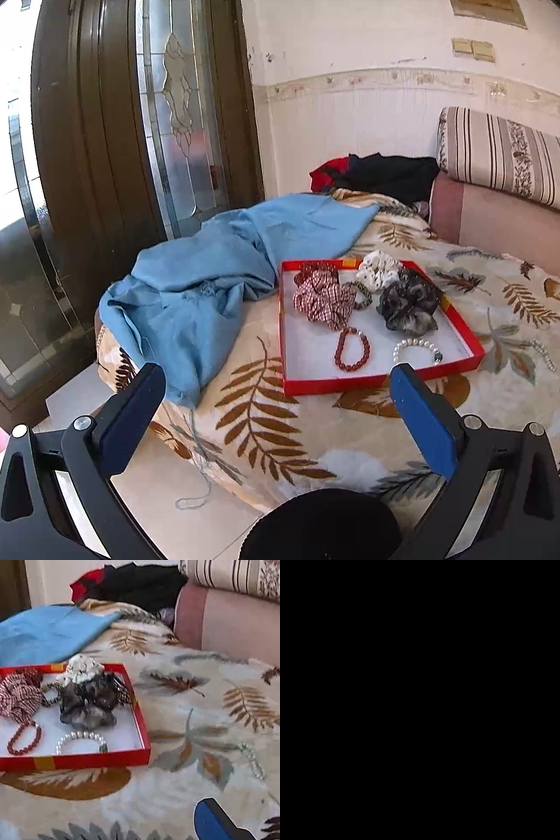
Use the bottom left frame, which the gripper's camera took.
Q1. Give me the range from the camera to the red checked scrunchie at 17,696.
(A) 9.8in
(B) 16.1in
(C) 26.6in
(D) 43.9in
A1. B

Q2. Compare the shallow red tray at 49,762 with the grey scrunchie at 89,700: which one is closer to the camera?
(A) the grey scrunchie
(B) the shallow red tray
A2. B

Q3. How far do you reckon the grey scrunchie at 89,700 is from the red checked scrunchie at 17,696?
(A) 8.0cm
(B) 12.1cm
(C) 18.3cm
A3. B

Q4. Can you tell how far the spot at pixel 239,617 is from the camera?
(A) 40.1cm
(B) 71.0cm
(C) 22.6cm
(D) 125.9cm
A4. B

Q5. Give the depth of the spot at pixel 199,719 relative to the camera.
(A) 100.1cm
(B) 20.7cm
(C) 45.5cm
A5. C

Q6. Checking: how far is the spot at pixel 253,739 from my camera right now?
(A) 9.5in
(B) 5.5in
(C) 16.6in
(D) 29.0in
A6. C

